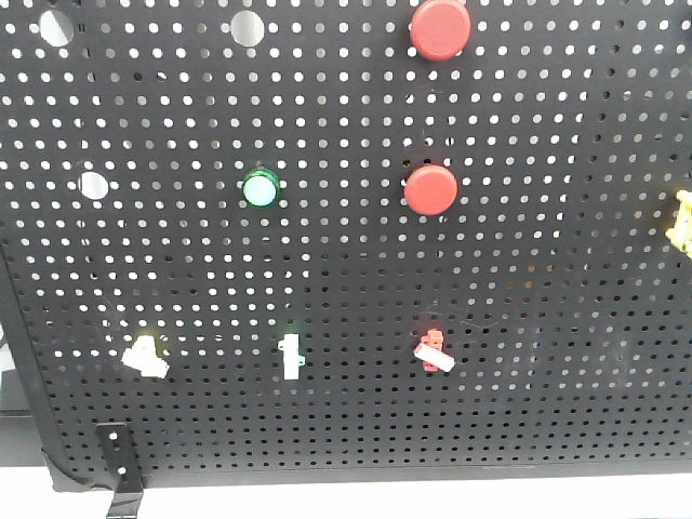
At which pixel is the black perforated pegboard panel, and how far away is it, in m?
(237, 234), 0.423 m
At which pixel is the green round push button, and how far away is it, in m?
(261, 187), 0.394 m
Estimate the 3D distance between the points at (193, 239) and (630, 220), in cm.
35.6
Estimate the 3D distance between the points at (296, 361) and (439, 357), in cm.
12.5
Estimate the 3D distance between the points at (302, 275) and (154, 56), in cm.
19.6
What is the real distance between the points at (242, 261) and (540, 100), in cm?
25.9
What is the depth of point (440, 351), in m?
0.468
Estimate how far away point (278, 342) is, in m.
0.470
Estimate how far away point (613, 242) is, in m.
0.443
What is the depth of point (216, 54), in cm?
36.6
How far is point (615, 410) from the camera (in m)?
0.522
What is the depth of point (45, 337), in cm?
46.9
